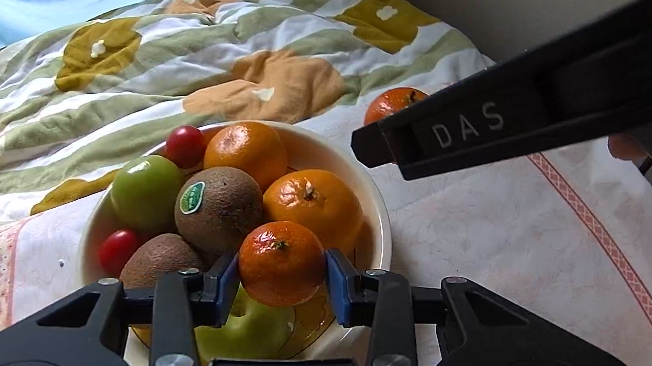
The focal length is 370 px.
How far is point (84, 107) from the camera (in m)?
0.674
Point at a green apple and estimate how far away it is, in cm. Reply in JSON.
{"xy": [144, 189], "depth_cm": 22.5}
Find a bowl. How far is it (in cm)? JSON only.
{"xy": [320, 343], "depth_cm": 17.8}
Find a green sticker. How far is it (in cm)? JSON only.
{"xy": [191, 198], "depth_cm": 19.5}
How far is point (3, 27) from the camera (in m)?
1.049
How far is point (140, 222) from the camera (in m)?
0.225
